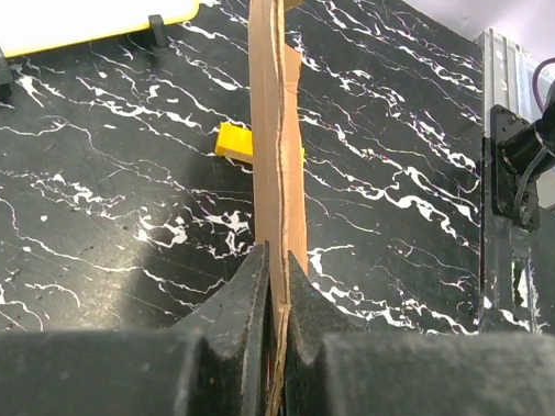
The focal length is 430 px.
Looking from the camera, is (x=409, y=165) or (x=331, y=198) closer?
(x=331, y=198)

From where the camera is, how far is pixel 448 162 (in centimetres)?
54.2

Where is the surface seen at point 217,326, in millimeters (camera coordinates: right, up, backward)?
(-11, -22, -81)

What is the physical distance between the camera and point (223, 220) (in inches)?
15.21

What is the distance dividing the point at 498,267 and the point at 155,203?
38.7 cm

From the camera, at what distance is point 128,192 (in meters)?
0.364

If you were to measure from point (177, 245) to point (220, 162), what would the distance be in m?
0.095

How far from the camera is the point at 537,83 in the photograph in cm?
72.8

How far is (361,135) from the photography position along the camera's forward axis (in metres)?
0.503

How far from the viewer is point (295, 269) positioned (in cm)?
12.0

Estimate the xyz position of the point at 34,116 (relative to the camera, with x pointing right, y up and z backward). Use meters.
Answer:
(-0.206, 0.077, -0.362)

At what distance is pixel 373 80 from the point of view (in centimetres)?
55.8

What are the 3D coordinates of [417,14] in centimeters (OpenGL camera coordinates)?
(22.2, 30.7, -67.7)

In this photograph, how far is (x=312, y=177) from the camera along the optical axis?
0.447 metres

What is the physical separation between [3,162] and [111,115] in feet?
0.318

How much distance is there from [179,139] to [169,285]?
14.1 cm

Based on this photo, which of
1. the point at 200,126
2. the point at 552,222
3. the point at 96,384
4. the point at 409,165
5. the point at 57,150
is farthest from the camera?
the point at 552,222

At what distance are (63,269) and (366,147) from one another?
338mm

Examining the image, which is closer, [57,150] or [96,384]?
[96,384]

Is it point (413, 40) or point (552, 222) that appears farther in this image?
point (413, 40)

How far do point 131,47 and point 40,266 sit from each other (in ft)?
0.783

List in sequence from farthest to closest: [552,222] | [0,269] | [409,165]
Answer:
[552,222] → [409,165] → [0,269]

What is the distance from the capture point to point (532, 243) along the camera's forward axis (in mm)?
534
